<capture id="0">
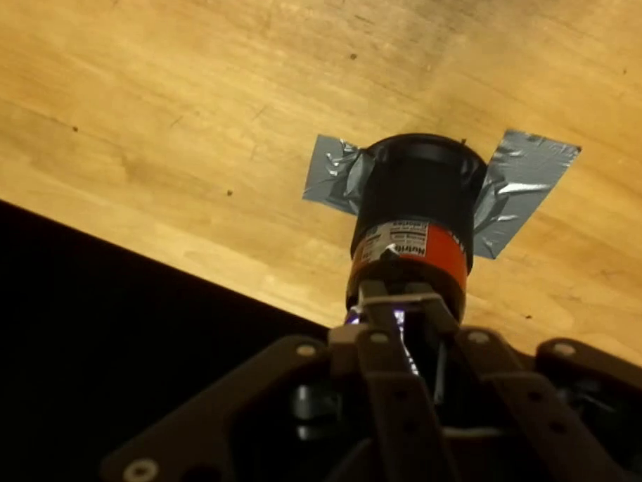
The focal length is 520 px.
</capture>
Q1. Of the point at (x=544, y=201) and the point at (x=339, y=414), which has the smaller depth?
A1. The point at (x=339, y=414) is nearer the lens.

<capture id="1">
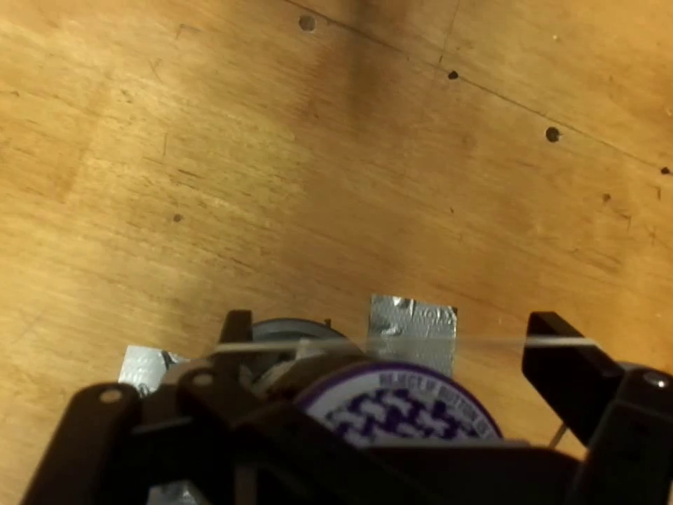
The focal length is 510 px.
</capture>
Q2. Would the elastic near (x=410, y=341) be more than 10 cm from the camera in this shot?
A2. yes

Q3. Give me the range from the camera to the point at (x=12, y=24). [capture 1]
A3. The point at (x=12, y=24) sits about 24.3 cm away.

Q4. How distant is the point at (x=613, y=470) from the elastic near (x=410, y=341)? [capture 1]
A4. It's about 19.0 cm.

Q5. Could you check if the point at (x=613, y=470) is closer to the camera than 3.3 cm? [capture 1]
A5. no

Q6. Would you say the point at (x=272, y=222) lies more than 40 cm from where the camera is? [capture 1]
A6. no

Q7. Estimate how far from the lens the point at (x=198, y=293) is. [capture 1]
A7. Depth: 24.5 cm.

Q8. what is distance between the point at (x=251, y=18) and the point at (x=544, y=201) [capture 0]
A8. Around 23.6 cm.

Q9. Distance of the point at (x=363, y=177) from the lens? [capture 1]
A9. Depth: 28.0 cm.

